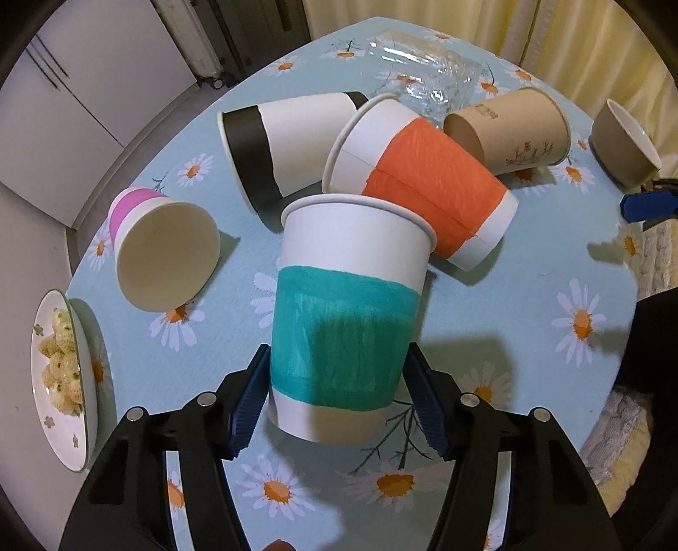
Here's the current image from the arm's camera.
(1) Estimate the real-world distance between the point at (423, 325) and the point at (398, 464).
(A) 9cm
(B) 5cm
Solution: (A)
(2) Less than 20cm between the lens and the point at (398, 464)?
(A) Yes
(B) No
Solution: (A)
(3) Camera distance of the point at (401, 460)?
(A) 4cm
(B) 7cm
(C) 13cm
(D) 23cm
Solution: (C)
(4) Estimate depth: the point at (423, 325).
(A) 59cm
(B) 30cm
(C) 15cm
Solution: (C)
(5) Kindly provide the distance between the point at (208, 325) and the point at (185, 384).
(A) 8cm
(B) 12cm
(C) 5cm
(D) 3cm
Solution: (C)
